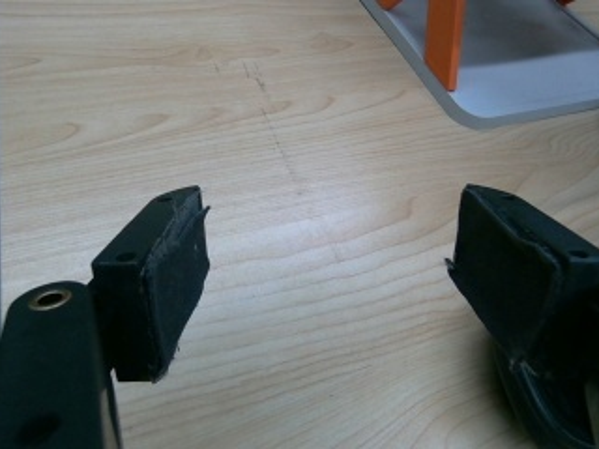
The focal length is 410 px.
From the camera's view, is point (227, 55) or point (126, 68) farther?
point (227, 55)

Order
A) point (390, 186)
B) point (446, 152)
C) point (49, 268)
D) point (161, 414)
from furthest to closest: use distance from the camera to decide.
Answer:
1. point (446, 152)
2. point (390, 186)
3. point (49, 268)
4. point (161, 414)

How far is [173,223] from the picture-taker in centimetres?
8.8

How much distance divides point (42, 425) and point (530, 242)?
3.34 inches

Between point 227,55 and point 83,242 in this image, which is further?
point 227,55

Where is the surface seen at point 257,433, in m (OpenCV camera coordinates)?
(-0.018, 0.087, 0.170)

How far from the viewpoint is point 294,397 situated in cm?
18.0

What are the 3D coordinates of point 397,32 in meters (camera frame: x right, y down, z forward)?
(0.084, -0.164, 0.345)

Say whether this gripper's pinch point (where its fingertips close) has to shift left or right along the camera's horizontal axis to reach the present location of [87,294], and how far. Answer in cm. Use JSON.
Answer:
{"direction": "left", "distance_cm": 4.4}

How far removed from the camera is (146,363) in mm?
78

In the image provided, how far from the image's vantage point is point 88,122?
24.3cm

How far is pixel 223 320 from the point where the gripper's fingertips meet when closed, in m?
0.11

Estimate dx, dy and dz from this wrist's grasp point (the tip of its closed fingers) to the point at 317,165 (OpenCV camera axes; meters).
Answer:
(0.005, -0.033, 0.151)

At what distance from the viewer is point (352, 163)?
0.868ft

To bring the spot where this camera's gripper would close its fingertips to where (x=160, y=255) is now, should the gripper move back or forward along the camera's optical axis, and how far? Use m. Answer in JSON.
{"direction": "back", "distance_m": 0.030}

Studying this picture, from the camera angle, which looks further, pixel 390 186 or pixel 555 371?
pixel 390 186

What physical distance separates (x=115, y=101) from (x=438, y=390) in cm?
24.8

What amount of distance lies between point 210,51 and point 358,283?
0.20m

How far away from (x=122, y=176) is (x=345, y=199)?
5.04 inches

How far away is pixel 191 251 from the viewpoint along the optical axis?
0.314 feet

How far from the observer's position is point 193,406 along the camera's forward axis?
0.17 m

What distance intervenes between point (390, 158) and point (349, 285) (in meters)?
0.10

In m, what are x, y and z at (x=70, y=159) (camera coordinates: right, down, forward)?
(-0.127, -0.036, 0.225)

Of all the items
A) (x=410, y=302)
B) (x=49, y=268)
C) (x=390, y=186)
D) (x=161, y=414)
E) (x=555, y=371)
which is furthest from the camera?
(x=390, y=186)

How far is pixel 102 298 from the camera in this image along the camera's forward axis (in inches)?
2.90

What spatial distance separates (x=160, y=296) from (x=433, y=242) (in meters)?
0.20

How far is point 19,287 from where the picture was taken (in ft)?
0.60
